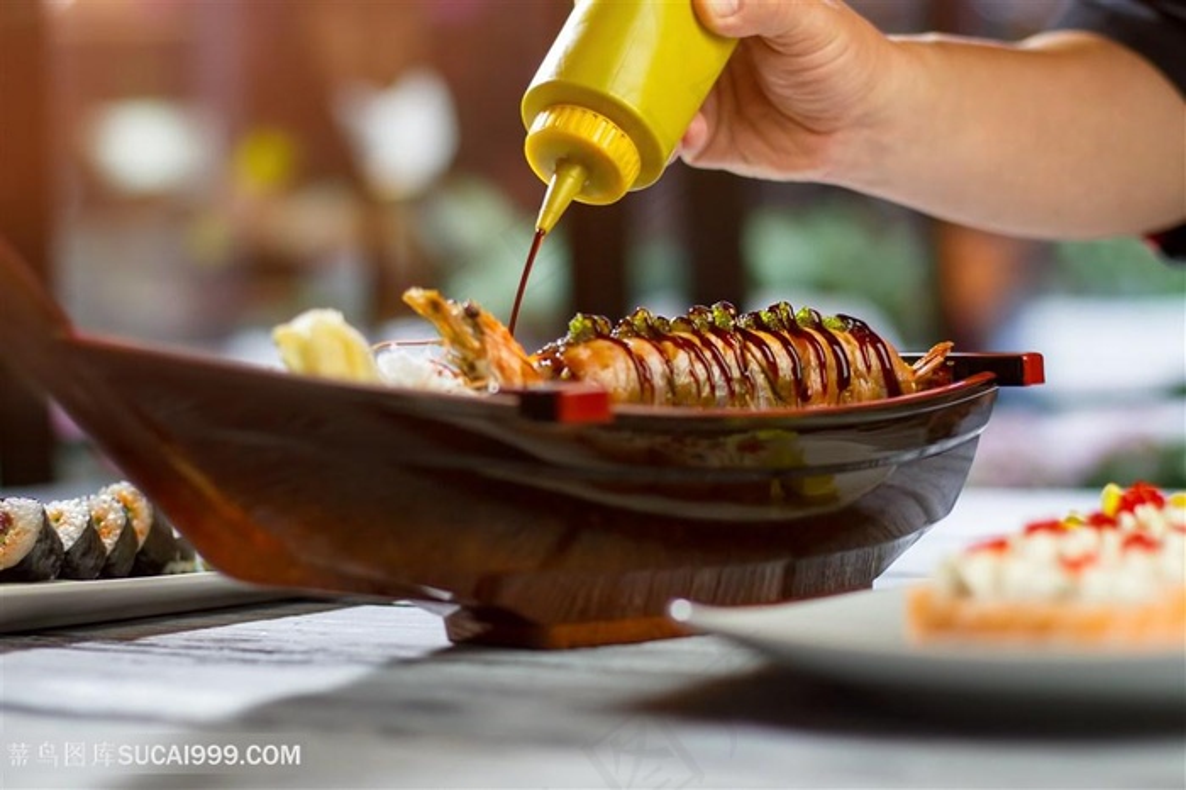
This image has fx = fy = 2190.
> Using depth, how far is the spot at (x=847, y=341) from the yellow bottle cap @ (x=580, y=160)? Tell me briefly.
Looks like 5.2 inches.
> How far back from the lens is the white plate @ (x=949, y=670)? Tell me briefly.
23.1 inches from the camera.
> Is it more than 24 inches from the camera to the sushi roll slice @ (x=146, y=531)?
Yes
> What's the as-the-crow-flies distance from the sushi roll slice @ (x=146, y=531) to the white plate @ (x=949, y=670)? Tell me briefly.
Close to 17.2 inches.
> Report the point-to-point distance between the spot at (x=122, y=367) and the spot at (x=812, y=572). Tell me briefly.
Around 11.0 inches.
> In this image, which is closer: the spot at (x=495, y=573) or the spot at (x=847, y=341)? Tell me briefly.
Closer: the spot at (x=495, y=573)
